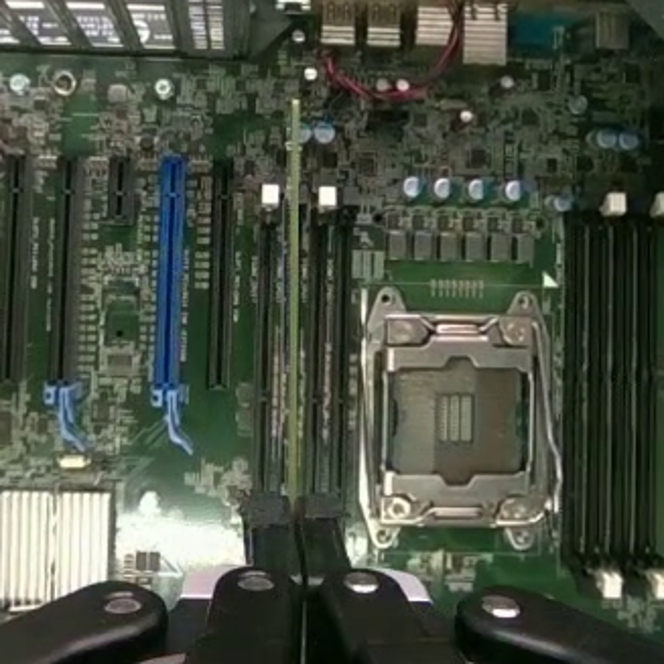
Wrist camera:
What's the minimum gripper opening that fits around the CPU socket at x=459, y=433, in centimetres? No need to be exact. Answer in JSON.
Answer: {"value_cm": 8}
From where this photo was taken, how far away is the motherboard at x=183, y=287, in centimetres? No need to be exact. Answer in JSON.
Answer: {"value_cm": 32}
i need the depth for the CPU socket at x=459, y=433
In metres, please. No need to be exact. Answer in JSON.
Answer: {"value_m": 0.32}
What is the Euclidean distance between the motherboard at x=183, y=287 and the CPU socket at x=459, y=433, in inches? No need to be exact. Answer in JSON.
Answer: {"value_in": 5}
